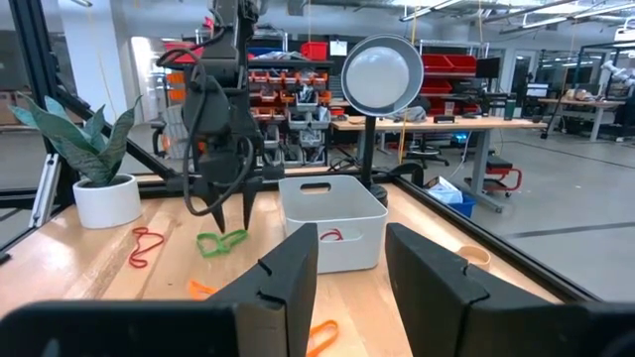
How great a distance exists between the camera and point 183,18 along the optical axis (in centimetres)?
471.4

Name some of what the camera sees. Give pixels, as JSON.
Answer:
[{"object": "red band", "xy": [334, 233]}]

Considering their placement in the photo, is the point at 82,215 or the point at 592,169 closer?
the point at 82,215

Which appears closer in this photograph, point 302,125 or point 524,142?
point 302,125

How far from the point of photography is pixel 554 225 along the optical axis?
2.509 m

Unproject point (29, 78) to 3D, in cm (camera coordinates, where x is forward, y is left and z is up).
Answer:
(57.6, 52.6, 18.6)

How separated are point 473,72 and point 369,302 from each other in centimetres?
440.0

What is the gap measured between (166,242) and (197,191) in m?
0.107

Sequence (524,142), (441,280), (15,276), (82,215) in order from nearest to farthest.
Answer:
(441,280) < (15,276) < (82,215) < (524,142)

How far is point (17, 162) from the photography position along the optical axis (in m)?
3.563

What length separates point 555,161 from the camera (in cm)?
443.1

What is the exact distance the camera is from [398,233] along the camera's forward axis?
96 millimetres

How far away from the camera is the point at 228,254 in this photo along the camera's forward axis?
478 millimetres

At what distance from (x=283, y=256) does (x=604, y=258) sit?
2746 mm

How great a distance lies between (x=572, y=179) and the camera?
3.665m

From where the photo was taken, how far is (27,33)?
0.567 m

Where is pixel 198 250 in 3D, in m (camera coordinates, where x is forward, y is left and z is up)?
(0.490, 0.184, -0.106)

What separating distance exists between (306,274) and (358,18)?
5.403 m
